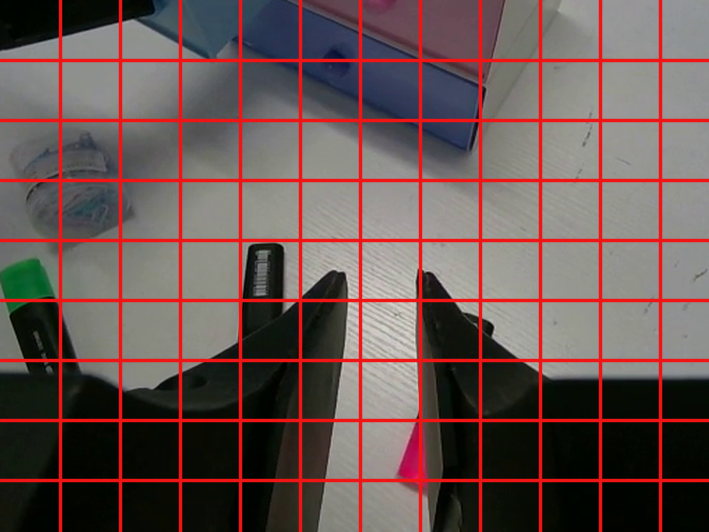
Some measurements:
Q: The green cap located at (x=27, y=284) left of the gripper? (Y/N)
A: Y
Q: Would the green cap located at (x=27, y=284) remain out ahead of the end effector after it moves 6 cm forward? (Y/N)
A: Y
